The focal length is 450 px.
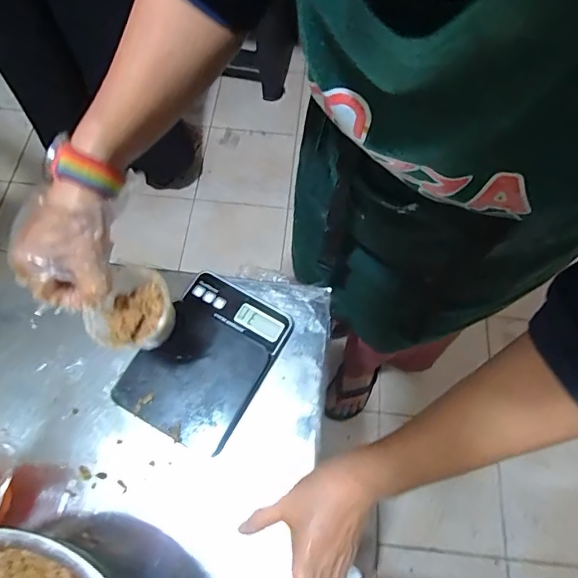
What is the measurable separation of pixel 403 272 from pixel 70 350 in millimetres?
403

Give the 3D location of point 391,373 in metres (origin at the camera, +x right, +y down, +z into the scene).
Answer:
(0.282, 0.231, 1.227)

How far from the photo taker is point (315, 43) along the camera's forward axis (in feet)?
0.75

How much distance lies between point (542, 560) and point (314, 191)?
1060 millimetres

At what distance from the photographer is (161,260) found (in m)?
1.34

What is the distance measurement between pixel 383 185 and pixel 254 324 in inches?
8.45

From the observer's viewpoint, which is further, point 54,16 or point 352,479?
point 54,16

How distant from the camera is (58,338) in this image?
0.52 meters

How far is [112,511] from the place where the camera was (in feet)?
1.48

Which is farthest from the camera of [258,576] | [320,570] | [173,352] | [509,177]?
[173,352]

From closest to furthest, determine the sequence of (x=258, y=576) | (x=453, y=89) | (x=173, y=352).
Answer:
1. (x=453, y=89)
2. (x=258, y=576)
3. (x=173, y=352)

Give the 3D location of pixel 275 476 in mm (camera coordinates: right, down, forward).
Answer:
(-14, 194, 461)

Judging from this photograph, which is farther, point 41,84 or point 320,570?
point 41,84

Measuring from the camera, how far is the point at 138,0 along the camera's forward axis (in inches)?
13.79

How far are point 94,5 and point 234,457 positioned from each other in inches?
41.59

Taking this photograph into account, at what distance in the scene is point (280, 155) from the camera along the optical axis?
1.54m

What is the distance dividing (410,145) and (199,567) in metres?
0.43

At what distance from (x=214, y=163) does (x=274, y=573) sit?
1272 millimetres

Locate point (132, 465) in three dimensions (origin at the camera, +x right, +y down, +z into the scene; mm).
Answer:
(-165, 186, 469)

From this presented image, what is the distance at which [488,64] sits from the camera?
0.18 meters

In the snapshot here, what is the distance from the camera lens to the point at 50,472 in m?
0.46

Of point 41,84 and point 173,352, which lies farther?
point 41,84

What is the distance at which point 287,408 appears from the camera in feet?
1.60
